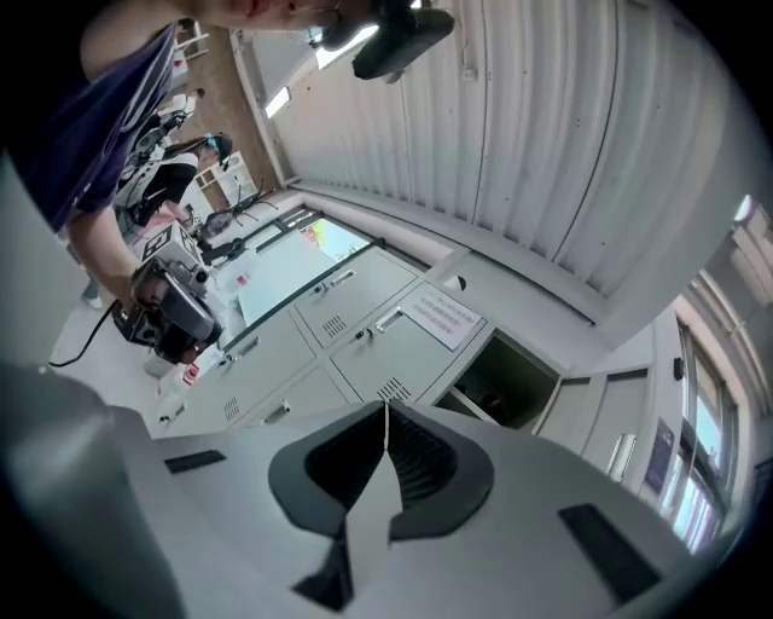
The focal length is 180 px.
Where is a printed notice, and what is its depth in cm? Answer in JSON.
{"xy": [442, 316], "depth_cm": 56.0}
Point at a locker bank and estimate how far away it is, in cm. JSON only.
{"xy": [350, 334], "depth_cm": 56.3}
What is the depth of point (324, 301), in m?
0.663
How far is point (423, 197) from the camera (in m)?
1.713
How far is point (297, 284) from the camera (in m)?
1.998
